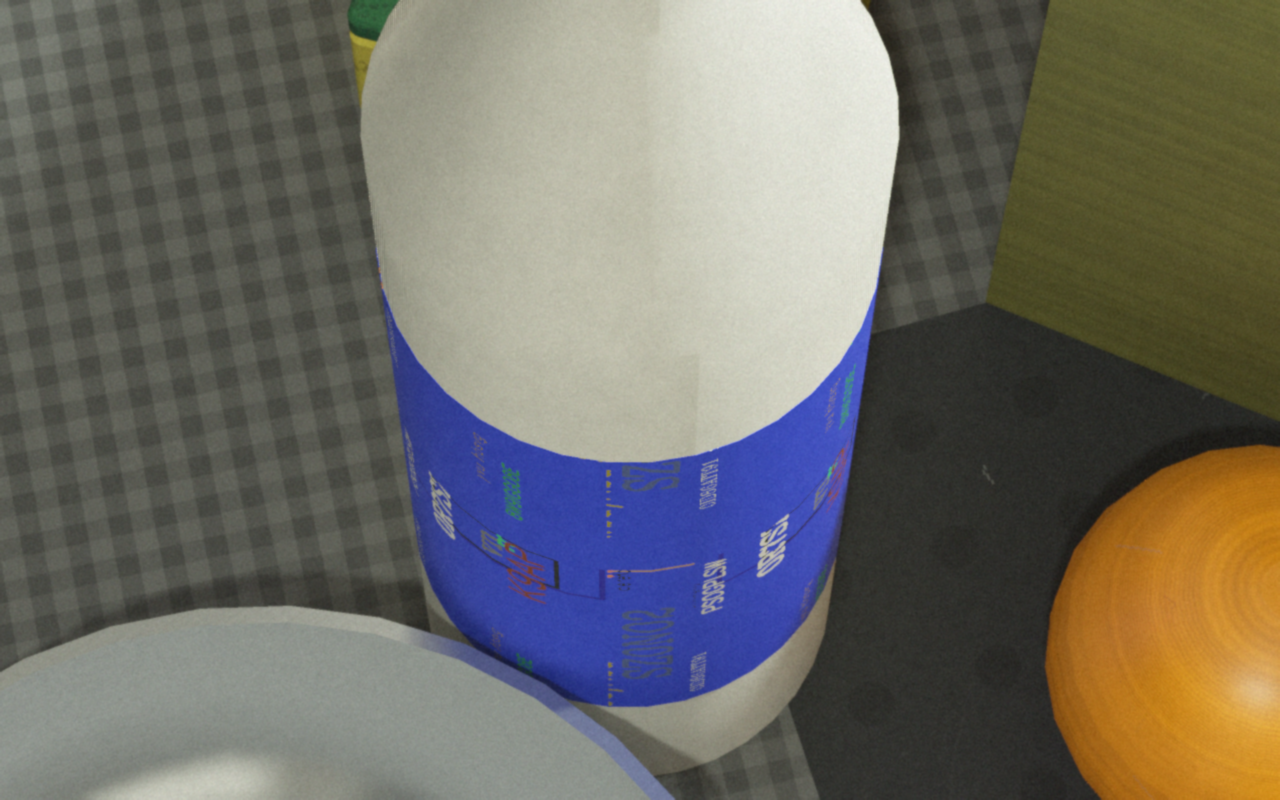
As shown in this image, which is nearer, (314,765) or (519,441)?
(519,441)

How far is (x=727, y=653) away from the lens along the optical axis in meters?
0.618

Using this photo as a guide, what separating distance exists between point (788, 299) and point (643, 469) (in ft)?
0.152

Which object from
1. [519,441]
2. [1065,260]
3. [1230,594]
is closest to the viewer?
[519,441]

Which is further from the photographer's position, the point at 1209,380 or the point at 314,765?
the point at 1209,380

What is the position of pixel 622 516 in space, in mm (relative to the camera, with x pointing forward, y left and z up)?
(550, 3, -18)

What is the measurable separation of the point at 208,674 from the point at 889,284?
0.161 metres

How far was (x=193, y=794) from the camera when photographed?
0.646 meters

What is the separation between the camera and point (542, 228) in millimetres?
485

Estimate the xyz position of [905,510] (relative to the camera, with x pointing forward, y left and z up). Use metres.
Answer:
(0.690, -0.050, -0.021)

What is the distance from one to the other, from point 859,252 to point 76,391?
0.779 feet

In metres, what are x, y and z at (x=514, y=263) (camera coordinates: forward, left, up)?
(0.491, 0.017, 0.018)

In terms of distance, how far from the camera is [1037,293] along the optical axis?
695 mm

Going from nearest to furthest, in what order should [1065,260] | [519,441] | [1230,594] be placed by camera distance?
[519,441] < [1230,594] < [1065,260]

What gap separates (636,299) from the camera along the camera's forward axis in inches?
19.31

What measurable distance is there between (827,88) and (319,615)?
0.576 feet

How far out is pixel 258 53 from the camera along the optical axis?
0.729 m

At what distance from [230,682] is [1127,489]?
0.580 ft

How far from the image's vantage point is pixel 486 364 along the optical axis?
0.513 meters

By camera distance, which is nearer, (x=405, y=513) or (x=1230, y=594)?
(x=1230, y=594)

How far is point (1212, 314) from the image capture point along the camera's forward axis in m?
0.672

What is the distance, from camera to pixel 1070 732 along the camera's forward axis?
24.97 inches

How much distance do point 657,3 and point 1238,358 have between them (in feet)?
0.844
